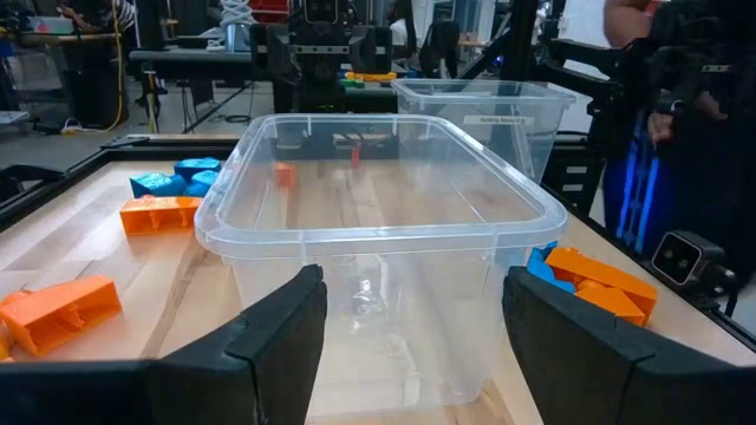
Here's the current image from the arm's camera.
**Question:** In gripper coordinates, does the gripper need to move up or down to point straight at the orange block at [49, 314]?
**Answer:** Down

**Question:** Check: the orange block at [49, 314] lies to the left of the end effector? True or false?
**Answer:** True

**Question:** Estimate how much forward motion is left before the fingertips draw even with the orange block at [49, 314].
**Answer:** 143 millimeters

